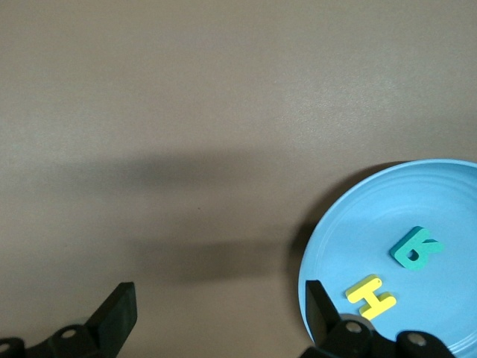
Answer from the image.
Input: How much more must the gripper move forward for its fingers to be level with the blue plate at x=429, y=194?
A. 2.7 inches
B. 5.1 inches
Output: A
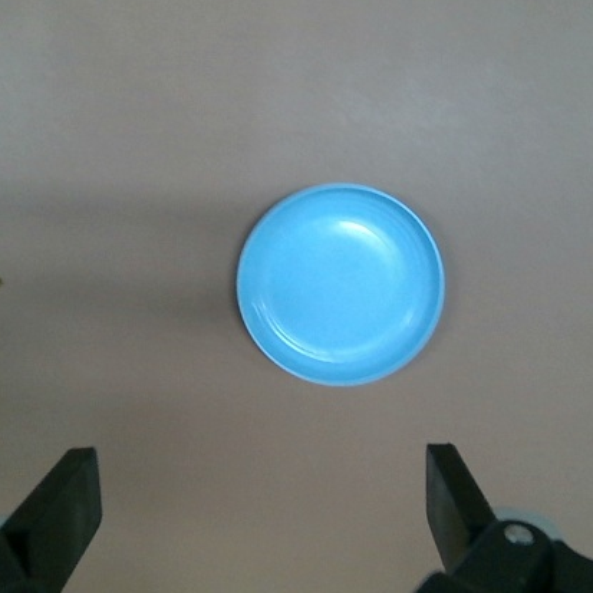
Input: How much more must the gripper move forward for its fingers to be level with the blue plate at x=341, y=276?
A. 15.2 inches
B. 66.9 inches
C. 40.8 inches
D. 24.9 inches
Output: A
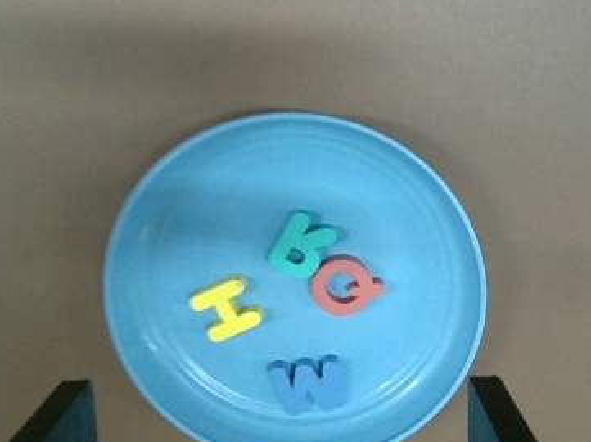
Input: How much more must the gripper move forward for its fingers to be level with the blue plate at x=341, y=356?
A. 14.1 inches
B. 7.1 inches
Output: B
